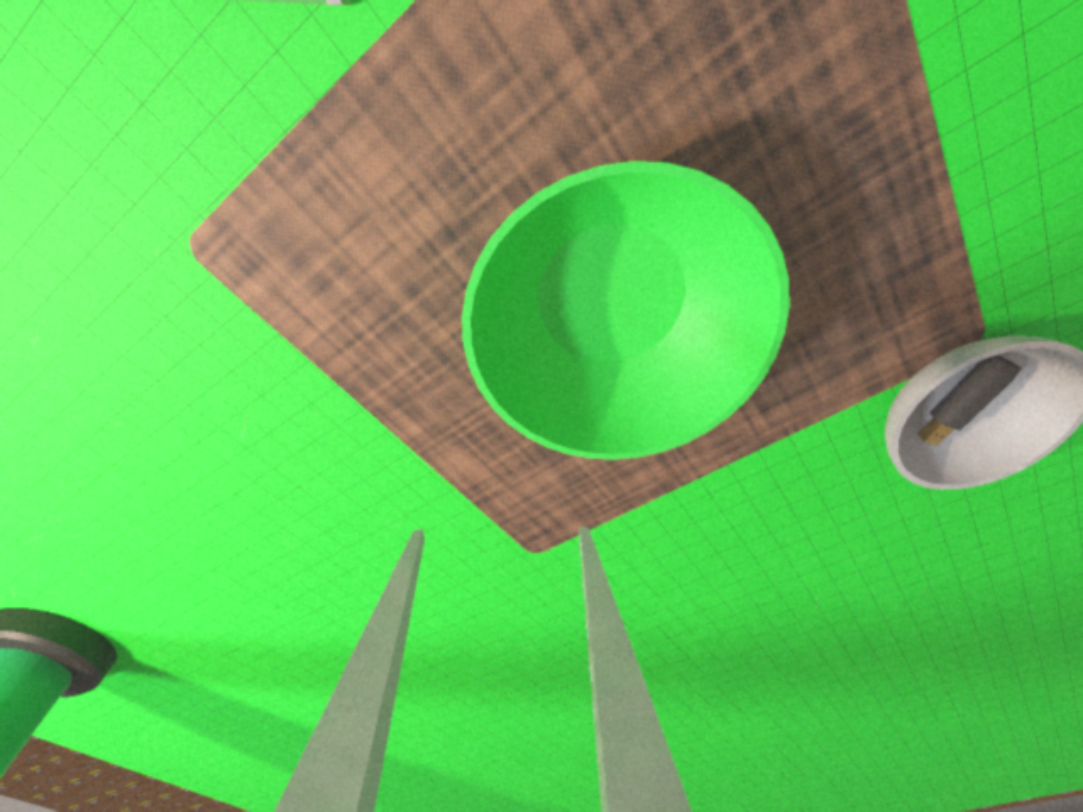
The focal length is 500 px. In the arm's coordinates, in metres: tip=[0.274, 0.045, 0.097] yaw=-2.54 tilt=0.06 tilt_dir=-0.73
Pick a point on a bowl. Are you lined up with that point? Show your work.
Bowl: pixel (625, 310)
Going straight down, the gripper lands at: (516, 360)
Error right in the picture ≈ 0.047 m
Error up in the picture ≈ 0.016 m
Picture right, in the arm's axes = (cos(yaw), sin(yaw)) = (cos(-2.54), sin(-2.54)) = (-0.824, -0.566)
Picture up, in the arm's axes = (-sin(yaw), cos(yaw)) = (0.566, -0.824)
Move = error right × picture right + error up × picture up = 0.047 × (-0.824, -0.566) + 0.016 × (0.566, -0.824) = (-0.030, -0.040) m
Target = tip + move = (0.274, 0.045) + (-0.030, -0.040) = (0.244, 0.005) m
Distance to move = √((-0.030)² + (-0.040)²) = 0.050 m
Lined up (within 0.02 m)? 0.050 ≥ 0.02, so no
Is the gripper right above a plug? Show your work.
Plug: pixel (968, 398)
Going straight down, the gripper lands at: (516, 360)
Error right in the picture ≈ 0.206 m
Error up in the picture ≈ -0.021 m
Picture right, in the arm's axes = (cos(yaw), sin(yaw)) = (cos(-2.54), sin(-2.54)) = (-0.824, -0.566)
Picture up, in the arm's axes = (-sin(yaw), cos(yaw)) = (0.566, -0.824)
Move = error right × picture right + error up × picture up = 0.206 × (-0.824, -0.566) + (-0.021) × (0.566, -0.824) = (-0.182, -0.099) m
Target = tip + move = (0.274, 0.045) + (-0.182, -0.099) = (0.092, -0.054) m
Distance to move = √((-0.182)² + (-0.099)²) = 0.207 m
Lined up (within 0.02 m)? 0.207 ≥ 0.02, so no
